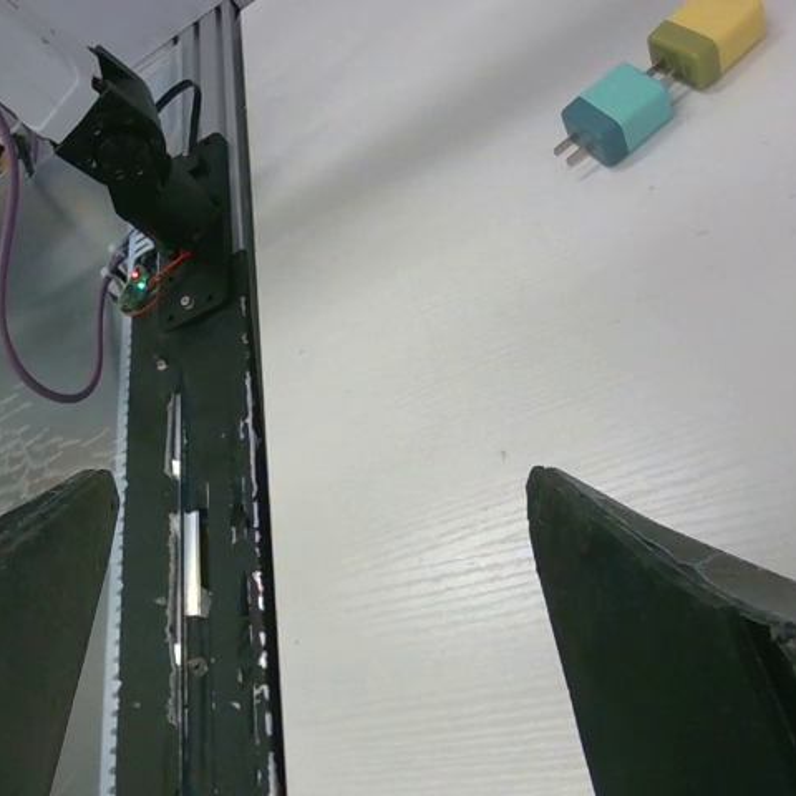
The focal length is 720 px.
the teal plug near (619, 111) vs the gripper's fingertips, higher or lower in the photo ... higher
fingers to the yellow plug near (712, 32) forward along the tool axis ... 31 centimeters
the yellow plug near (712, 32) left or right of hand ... right
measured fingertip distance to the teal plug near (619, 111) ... 35 centimeters
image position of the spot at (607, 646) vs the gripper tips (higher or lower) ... lower
